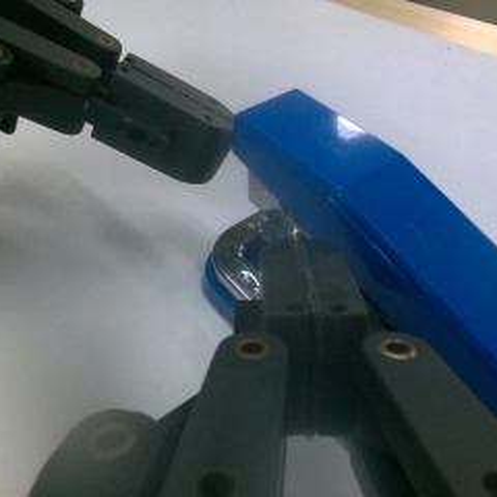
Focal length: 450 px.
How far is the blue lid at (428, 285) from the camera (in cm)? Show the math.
Real size ~ 2.7 cm
Edges: (395, 320), (480, 232)
Size in pixels = sqrt((480 - 395)**2 + (320 - 232)**2) = 122 px
Depth = focal length * real size / size in pixels = 450 * 2.7 / 122 = 10.0 cm
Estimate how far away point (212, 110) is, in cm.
13.7
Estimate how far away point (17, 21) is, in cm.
13.1
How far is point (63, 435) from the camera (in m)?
0.121
